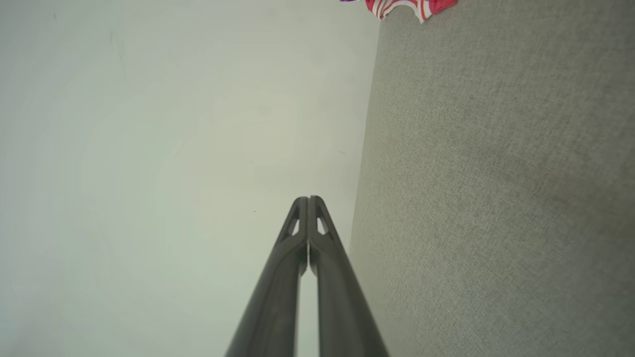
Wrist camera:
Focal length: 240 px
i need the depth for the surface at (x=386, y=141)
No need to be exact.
Maybe 33 cm.
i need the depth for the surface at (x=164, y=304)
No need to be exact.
Maybe 71 cm.
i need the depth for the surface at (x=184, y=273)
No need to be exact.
Maybe 68 cm.
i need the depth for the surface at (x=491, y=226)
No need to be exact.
Maybe 16 cm.
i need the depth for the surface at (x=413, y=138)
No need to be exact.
Maybe 25 cm.
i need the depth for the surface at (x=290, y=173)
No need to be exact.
Maybe 64 cm.
